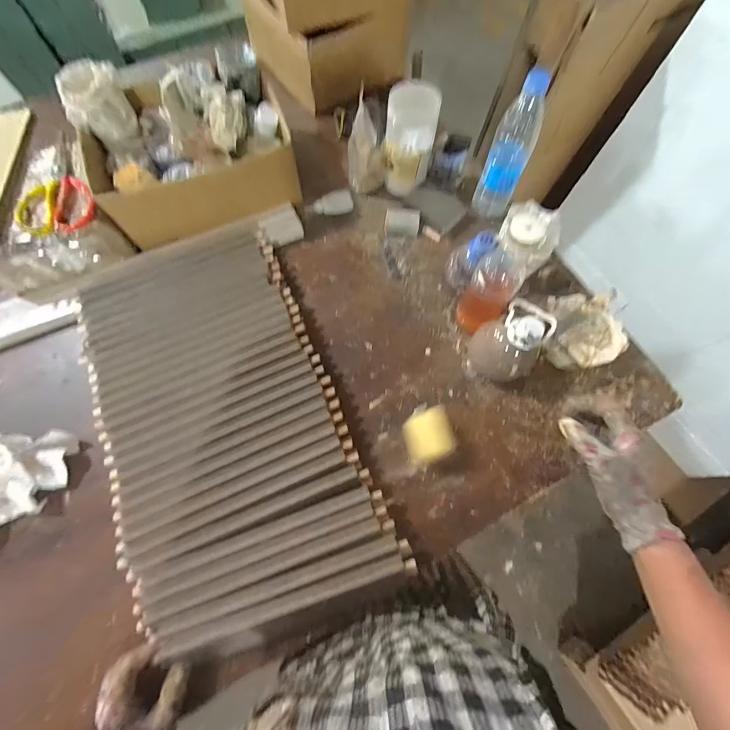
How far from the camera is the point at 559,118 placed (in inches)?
29.42

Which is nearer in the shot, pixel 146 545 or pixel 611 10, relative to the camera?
pixel 146 545

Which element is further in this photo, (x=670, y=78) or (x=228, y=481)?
(x=670, y=78)

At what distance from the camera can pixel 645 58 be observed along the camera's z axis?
2.339 feet

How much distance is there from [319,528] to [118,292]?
45.8cm

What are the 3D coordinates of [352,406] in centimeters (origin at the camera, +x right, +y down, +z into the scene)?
(-1.9, 6.4, 51.1)

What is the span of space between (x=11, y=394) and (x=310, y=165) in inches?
27.04

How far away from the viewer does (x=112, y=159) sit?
558 mm

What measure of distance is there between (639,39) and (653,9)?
5.2 centimetres

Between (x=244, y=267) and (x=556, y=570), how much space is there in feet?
4.323

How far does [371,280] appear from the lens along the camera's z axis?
0.588m

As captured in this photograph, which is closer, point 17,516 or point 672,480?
point 17,516

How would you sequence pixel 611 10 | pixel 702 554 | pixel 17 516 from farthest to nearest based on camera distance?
1. pixel 702 554
2. pixel 611 10
3. pixel 17 516

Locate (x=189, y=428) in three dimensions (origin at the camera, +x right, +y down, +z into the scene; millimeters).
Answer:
(-238, 86, 453)

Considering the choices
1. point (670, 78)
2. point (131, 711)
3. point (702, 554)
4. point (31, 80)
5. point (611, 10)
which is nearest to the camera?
point (131, 711)

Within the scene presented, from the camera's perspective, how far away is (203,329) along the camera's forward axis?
50.6cm

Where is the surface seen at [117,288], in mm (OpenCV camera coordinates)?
(-380, -117, 512)

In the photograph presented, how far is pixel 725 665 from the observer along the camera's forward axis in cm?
25.4

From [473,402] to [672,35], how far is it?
86.1cm

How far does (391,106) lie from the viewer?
1.731 feet

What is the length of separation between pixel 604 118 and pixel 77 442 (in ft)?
4.244

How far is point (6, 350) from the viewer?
0.541 m

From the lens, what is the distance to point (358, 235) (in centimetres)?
61.5
